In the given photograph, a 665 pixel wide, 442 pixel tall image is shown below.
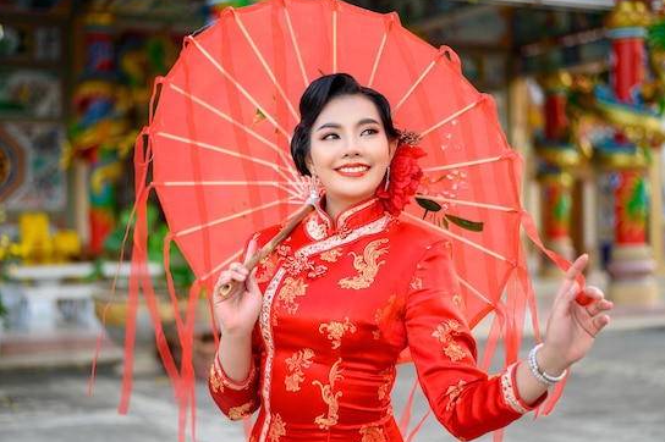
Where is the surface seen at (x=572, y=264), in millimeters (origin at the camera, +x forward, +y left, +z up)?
(1820, -429, -78)

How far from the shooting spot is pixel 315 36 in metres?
2.64

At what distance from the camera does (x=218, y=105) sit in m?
2.73

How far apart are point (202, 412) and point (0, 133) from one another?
7.42 meters

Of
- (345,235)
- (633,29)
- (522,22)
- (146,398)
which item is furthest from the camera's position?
(522,22)

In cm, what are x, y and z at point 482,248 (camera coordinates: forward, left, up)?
(258, -38, -7)

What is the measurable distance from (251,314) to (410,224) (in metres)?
0.42

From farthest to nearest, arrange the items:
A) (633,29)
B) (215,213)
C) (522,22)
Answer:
(522,22) → (633,29) → (215,213)

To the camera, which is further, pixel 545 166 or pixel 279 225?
pixel 545 166

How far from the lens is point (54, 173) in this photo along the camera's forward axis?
13.4 m

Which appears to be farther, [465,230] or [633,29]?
[633,29]

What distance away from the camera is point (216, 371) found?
237 centimetres

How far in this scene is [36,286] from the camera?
11000mm

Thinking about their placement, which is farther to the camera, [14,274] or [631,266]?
[631,266]

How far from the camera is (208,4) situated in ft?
31.0

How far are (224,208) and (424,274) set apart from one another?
2.50ft

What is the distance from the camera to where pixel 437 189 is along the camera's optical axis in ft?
8.55

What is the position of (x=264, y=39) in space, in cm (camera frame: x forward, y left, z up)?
(268, 18, 48)

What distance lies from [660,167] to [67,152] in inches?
419

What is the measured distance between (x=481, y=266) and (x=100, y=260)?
6734 millimetres

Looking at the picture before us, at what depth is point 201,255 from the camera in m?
2.67

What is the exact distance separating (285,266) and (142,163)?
0.63m

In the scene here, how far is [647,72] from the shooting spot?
1360 centimetres
